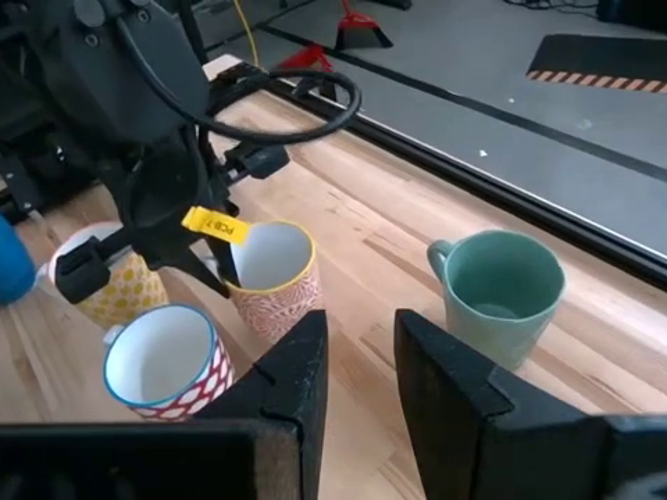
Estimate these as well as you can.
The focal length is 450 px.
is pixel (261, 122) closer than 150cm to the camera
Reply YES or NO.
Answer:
YES
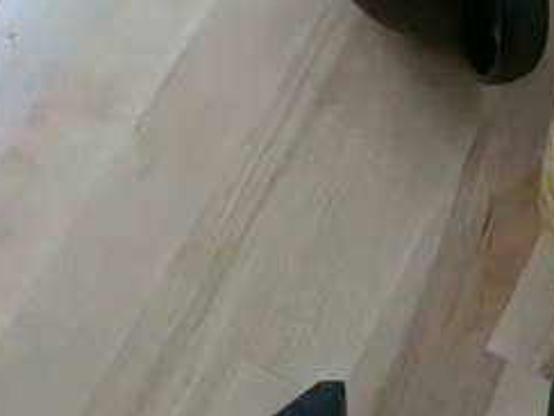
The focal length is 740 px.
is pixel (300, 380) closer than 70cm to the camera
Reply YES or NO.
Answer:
YES
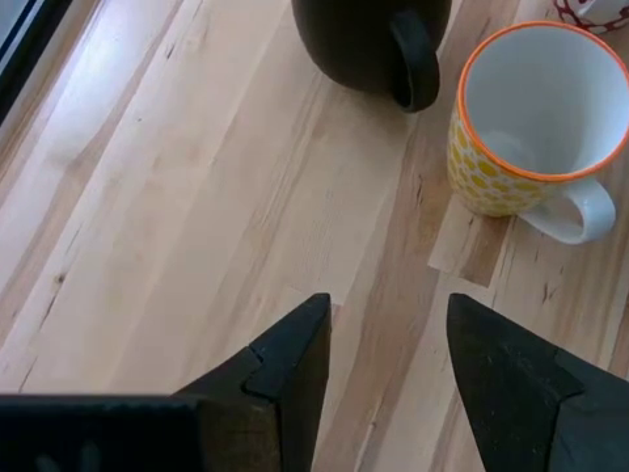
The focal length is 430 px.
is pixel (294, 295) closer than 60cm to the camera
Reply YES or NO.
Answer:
YES
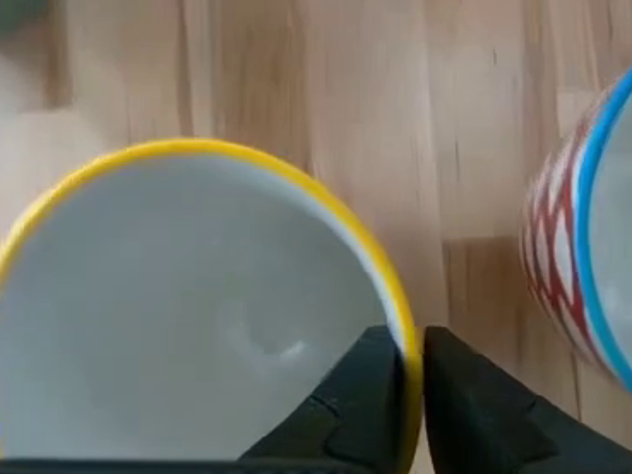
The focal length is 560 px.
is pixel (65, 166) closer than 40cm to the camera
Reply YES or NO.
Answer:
YES
